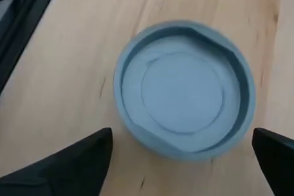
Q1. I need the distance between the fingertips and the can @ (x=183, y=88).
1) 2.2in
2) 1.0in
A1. 2

